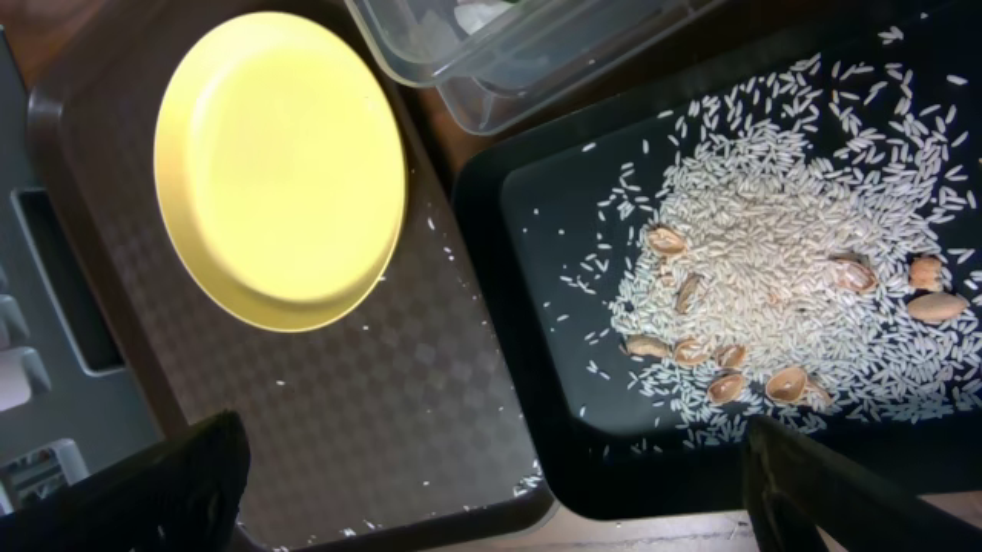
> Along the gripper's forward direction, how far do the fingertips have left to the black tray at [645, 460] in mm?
127 millimeters
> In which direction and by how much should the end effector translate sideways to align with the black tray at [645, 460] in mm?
83 millimeters to the right
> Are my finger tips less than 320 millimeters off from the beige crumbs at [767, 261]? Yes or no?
yes
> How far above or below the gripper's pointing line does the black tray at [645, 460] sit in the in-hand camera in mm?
128 millimeters down
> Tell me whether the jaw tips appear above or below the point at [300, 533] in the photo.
above
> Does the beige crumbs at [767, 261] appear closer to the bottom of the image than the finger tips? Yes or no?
no
